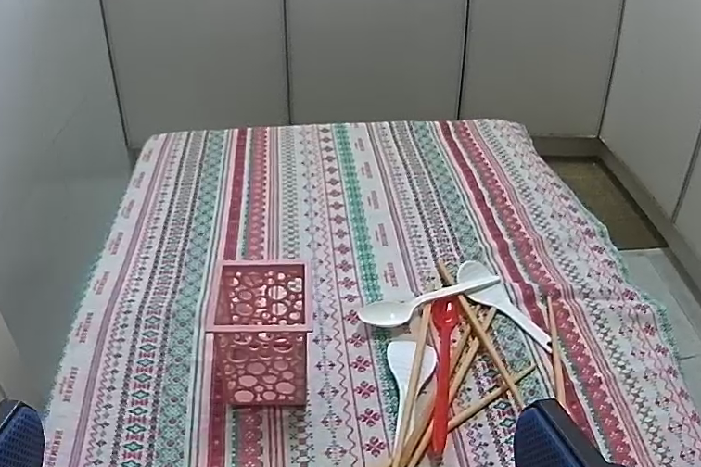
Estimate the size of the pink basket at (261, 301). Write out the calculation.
Actual size ≈ 12.2 cm
Edges: (258, 260), (258, 406)
Size in the image = 406 - 260 = 146 px
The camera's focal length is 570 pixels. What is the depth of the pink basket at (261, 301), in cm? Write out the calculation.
Distance from the camera = focal length · actual size / size in the image = 570 · 12.2 / 146 = 47.6 cm
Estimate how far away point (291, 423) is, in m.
0.46
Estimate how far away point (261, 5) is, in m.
1.16
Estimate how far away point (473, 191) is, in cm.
72.3
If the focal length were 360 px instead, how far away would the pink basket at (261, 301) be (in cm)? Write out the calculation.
Distance from the camera = focal length · actual size / size in the image = 360 · 12.2 / 146 = 30.1 cm
